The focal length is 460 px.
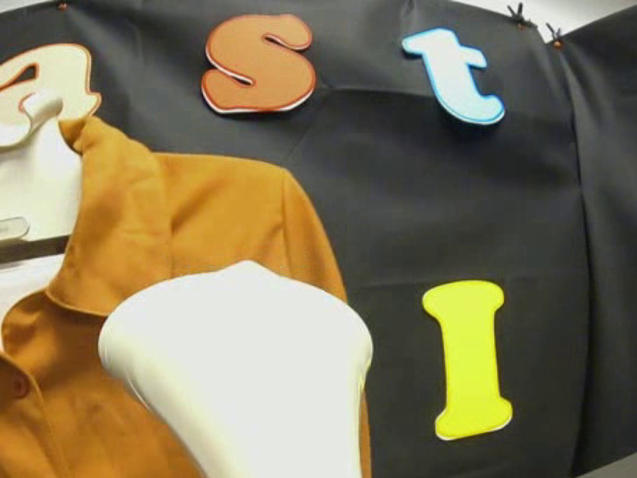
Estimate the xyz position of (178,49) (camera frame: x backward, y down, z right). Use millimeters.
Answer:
(-742, -407, -242)

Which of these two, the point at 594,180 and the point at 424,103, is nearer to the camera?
the point at 424,103

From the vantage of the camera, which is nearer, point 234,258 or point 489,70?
point 234,258

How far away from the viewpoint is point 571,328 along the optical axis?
0.88 m

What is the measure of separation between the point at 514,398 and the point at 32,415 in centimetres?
85.2

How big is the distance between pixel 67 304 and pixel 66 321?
0.070ft

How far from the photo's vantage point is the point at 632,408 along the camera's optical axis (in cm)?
78.6

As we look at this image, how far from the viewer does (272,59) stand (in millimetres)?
785

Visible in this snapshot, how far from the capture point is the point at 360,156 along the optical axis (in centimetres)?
79.9

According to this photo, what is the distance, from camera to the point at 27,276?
9.28 inches

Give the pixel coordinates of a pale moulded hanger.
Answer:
(4, 199)

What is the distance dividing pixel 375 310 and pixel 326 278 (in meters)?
0.48

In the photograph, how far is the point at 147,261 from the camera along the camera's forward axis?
0.811 feet

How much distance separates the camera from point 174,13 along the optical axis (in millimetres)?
751

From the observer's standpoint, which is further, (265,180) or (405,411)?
(405,411)

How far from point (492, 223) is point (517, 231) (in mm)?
66

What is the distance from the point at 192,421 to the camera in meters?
0.11

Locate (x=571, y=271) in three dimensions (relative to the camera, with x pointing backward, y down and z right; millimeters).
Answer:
(-901, 52, 554)
